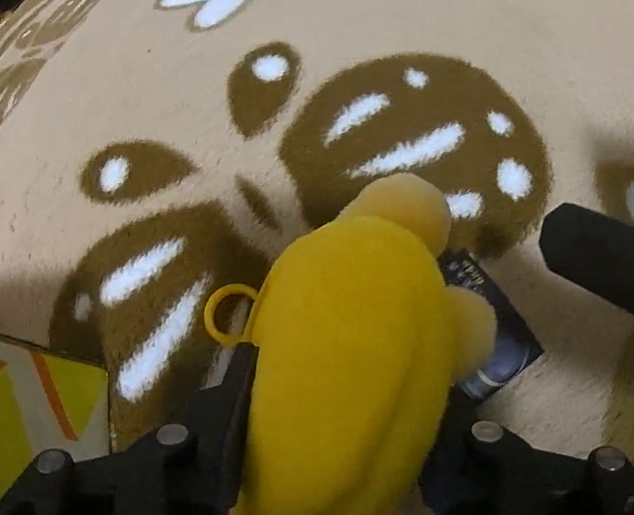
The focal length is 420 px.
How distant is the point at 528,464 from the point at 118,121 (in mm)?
227

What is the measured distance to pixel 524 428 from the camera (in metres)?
0.135

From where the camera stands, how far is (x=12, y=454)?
3.50 inches

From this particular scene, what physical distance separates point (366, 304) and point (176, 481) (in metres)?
0.053

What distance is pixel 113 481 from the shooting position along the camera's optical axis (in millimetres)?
68

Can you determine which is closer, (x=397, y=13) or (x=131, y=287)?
(x=131, y=287)

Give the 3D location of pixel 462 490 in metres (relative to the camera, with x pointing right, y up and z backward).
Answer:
(0.028, -0.045, -0.069)

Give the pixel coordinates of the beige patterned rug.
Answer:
(403, 6)

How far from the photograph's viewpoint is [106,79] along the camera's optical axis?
21.5cm

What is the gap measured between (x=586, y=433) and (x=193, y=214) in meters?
0.186

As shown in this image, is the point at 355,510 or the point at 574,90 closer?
the point at 355,510

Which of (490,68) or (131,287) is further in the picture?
(490,68)

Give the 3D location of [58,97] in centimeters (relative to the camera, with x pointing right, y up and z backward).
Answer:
(-16.6, 10.1, -21.8)

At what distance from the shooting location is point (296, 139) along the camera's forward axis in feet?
0.595

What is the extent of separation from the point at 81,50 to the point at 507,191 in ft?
0.932

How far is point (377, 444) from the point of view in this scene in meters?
0.078

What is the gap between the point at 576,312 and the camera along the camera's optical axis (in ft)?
0.480

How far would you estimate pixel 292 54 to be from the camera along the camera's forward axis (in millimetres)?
201

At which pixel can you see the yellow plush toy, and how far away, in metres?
(355, 387), 0.080 metres
